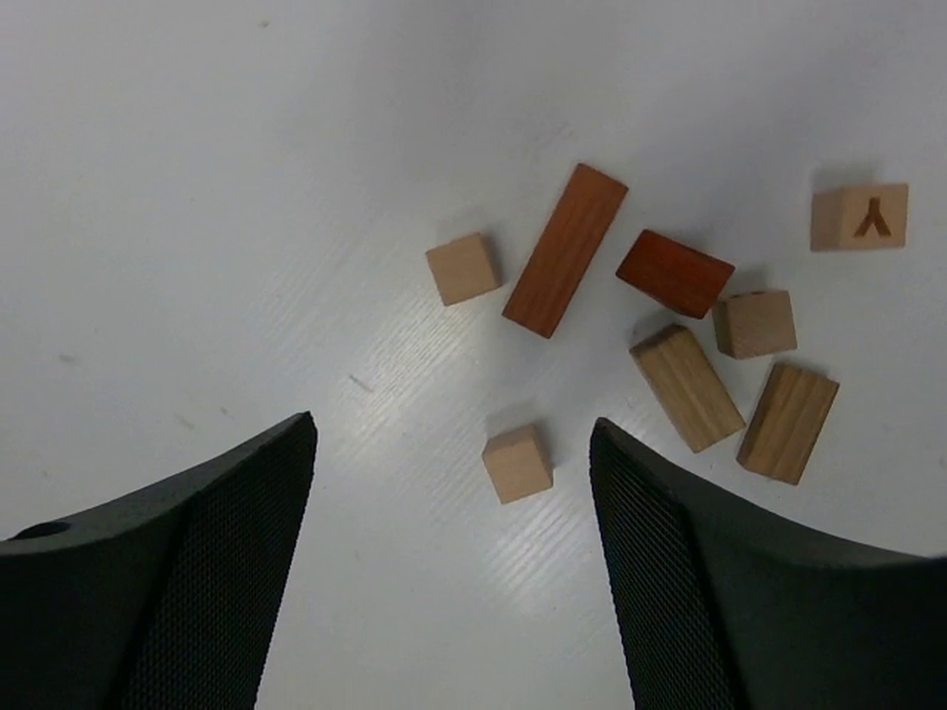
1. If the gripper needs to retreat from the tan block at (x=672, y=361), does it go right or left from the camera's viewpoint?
left
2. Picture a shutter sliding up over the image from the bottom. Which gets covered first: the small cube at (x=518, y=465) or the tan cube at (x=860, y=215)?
the small cube
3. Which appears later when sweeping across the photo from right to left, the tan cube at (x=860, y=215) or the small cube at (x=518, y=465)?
the small cube
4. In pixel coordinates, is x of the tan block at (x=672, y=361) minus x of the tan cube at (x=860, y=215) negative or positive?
negative
